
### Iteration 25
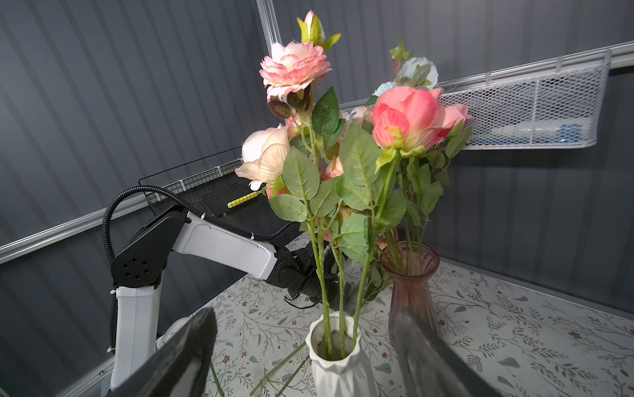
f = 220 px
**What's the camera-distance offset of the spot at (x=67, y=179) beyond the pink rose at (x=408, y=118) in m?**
The depth offset of the spot at (x=67, y=179) relative to the pink rose at (x=408, y=118) is 0.341 metres.

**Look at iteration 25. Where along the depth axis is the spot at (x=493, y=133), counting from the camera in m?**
The z-distance from the camera to the spot at (x=493, y=133) is 0.442 metres.


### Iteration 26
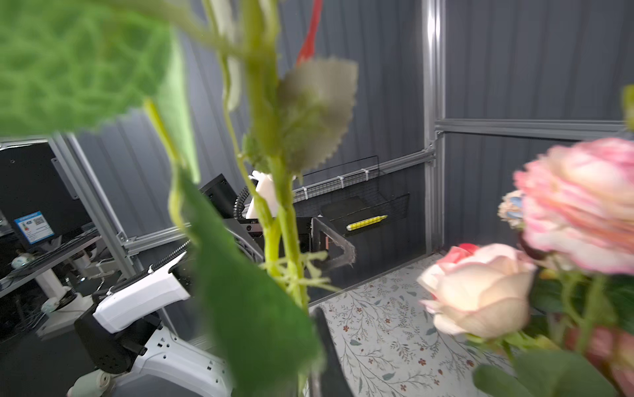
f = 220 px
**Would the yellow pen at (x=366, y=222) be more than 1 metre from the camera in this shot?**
Nope.


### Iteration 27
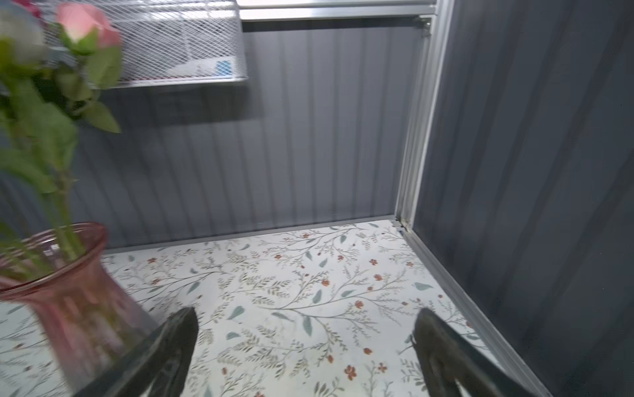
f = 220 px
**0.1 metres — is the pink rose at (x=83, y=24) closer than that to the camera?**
Nope.

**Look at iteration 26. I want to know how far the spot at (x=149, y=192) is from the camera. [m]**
The distance between the lens and the spot at (x=149, y=192) is 0.603 metres.

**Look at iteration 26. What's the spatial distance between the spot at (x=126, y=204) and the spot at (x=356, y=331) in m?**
Straight-line distance, the spot at (x=126, y=204) to the spot at (x=356, y=331): 0.727 metres.

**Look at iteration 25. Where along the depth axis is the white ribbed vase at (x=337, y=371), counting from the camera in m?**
Looking through the camera, the white ribbed vase at (x=337, y=371) is about 0.255 metres away.

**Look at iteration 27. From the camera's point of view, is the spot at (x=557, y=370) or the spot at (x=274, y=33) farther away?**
Out of the spot at (x=274, y=33) and the spot at (x=557, y=370), the one further from the camera is the spot at (x=274, y=33).

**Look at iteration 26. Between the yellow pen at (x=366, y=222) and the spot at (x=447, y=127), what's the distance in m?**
A string stretched from the yellow pen at (x=366, y=222) to the spot at (x=447, y=127) would measure 0.410 metres.

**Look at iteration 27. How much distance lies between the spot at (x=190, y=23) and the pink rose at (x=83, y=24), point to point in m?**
Taking depth into account, the spot at (x=190, y=23) and the pink rose at (x=83, y=24) are 0.155 metres apart.

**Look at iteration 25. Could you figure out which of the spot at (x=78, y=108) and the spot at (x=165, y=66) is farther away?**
Of the spot at (x=78, y=108) and the spot at (x=165, y=66), the one farther from the camera is the spot at (x=165, y=66).

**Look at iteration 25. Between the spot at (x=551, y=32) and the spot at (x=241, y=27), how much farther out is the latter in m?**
The difference in camera distance, the spot at (x=241, y=27) minus the spot at (x=551, y=32), is 0.403 metres.

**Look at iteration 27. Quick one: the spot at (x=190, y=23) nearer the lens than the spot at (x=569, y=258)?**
Nope.

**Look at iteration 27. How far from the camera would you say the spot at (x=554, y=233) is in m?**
The spot at (x=554, y=233) sits 0.289 metres from the camera.

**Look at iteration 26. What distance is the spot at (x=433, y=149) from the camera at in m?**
Seen from the camera, the spot at (x=433, y=149) lies at a depth of 0.784 metres.

